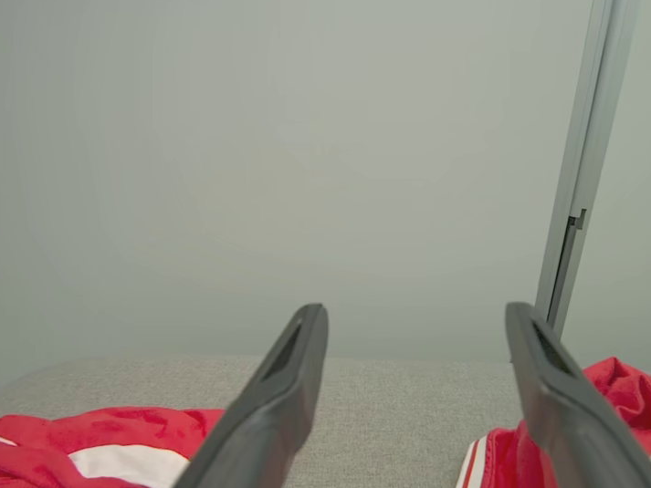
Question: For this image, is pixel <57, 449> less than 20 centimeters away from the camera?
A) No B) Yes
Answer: A

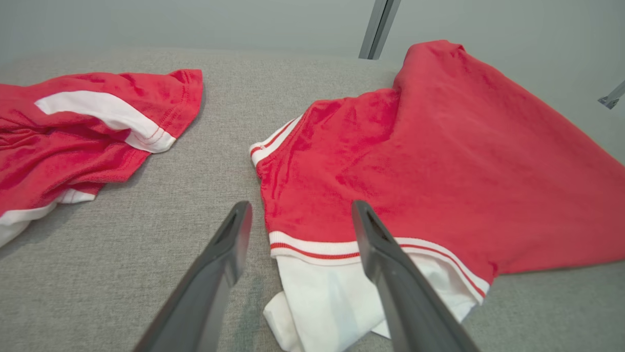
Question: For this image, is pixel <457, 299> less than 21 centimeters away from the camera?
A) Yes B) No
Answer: A

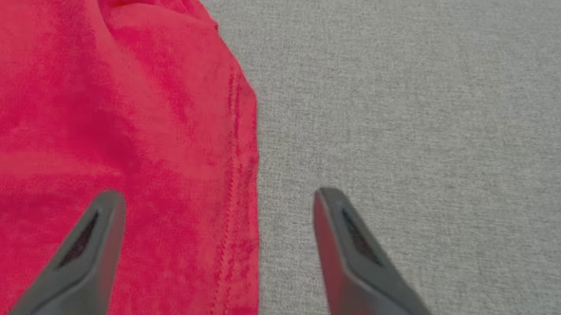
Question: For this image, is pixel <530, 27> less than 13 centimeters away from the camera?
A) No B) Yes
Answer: A

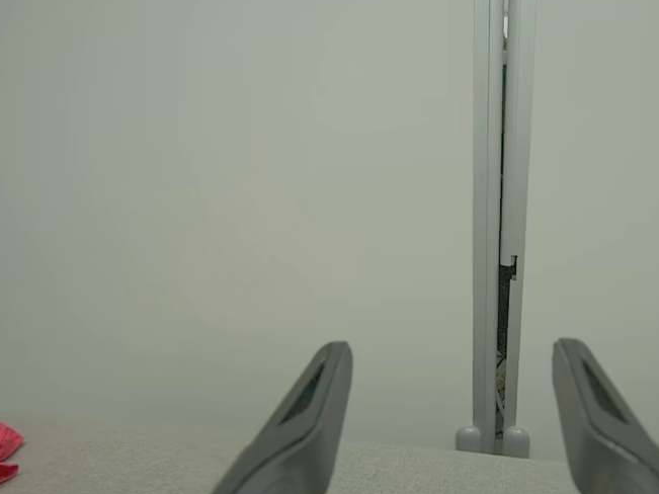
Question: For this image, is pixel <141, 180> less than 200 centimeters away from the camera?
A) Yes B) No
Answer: A

